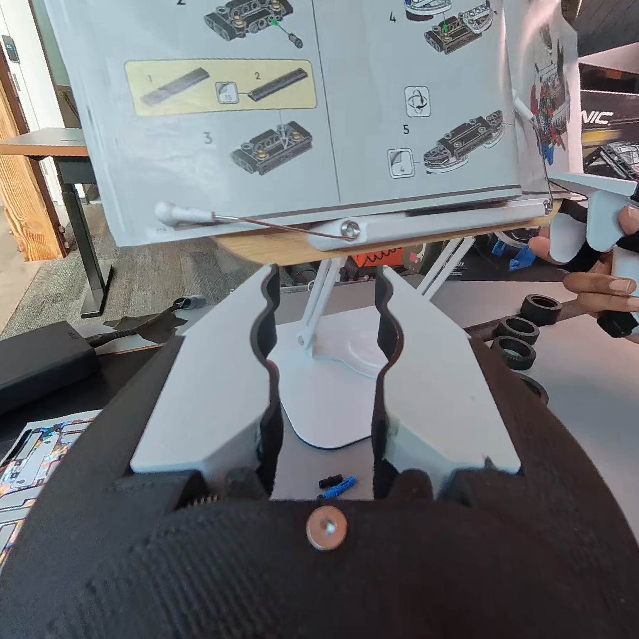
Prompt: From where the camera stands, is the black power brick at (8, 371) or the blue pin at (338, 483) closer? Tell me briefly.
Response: The blue pin is nearer the lens.

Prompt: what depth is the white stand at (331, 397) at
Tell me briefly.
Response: It's 0.297 m away.

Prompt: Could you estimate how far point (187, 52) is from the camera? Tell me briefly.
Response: 0.152 m, roughly.

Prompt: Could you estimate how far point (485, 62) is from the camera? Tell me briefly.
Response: Looks like 0.203 m.

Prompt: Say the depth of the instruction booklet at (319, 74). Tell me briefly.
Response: Depth: 0.167 m.

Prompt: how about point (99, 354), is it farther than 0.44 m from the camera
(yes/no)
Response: no

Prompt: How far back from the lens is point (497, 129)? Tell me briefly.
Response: The camera is 0.212 m from point (497, 129).

